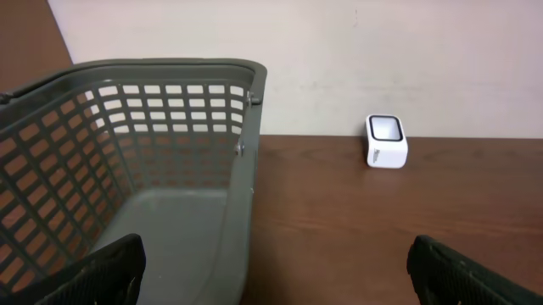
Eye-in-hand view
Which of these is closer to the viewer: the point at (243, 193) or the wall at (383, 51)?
the point at (243, 193)
